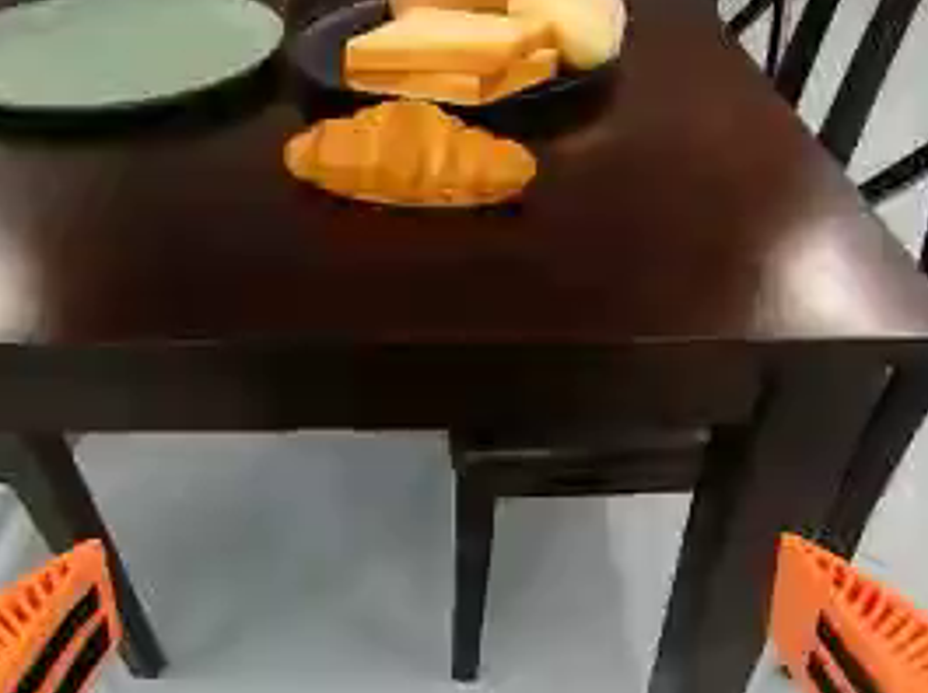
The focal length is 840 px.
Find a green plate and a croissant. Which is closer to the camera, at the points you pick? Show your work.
Green plate: at (96, 50), depth ≈ 63.5 cm
Croissant: at (397, 152), depth ≈ 45.4 cm
Compare the depths: 45.4 < 63.5
Closer to the camera: croissant
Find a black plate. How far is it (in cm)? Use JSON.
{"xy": [320, 47], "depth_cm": 63.0}
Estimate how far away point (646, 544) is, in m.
1.13
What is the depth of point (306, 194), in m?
0.48
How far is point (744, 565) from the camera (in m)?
0.51
